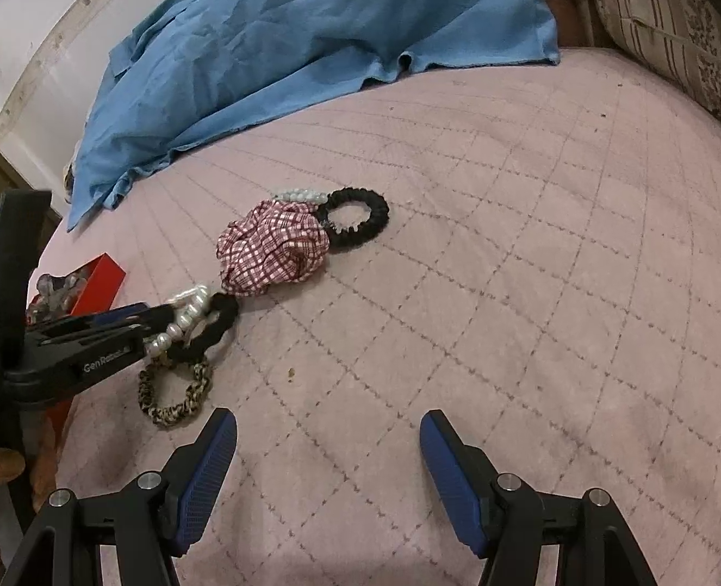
Of point column 396, row 234 and point column 426, row 379, the shallower in depth is point column 426, row 379.
Of point column 582, row 472 and point column 514, row 292, the camera is closer to point column 582, row 472.
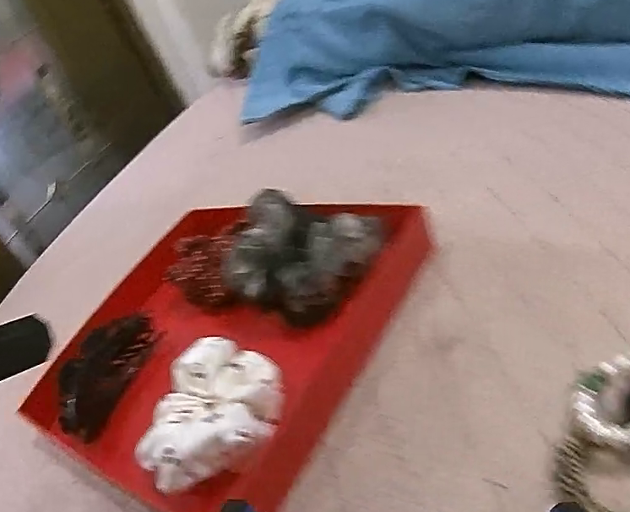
Of point column 317, row 438 and point column 142, row 394, the shallower in depth is point column 317, row 438.
Of point column 133, row 241 and point column 67, row 326, the camera is closer to point column 67, row 326.
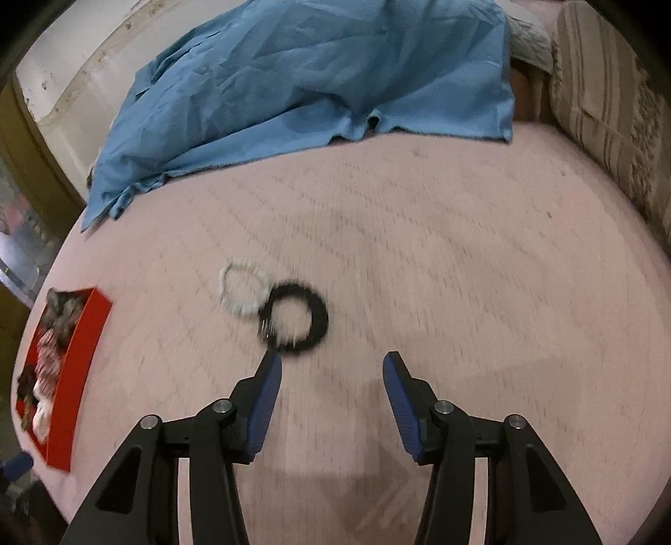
Of point column 511, row 230 and point column 330, row 429, the shallower in depth is point column 330, row 429.
Of point column 472, row 314 and point column 127, row 208, the camera is closer to point column 472, row 314.
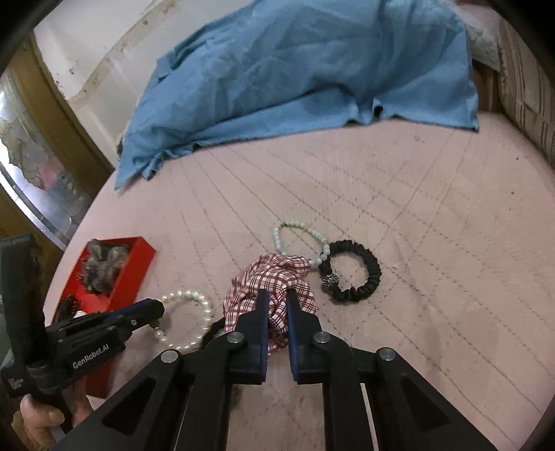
Of point column 96, row 190 and point column 355, row 144, the shallower in depth is point column 355, row 144.
Of point column 245, row 161 and point column 121, row 262, the camera is closer to point column 121, row 262.
